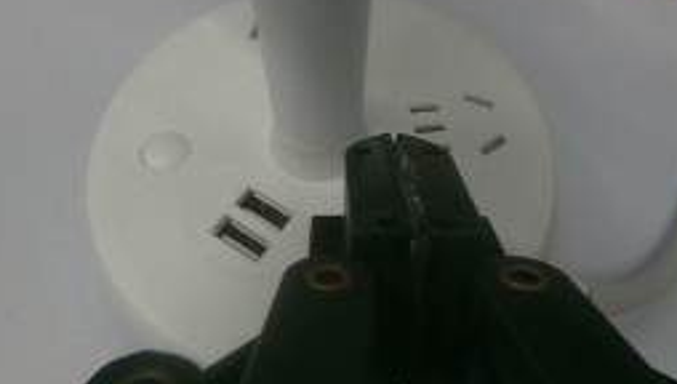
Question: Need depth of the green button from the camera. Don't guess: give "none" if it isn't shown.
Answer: none

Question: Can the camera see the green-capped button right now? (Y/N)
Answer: N.

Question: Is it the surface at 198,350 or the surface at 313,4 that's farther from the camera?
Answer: The surface at 198,350.

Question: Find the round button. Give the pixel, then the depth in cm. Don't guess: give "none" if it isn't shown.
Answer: 166,150, 14.4 centimetres

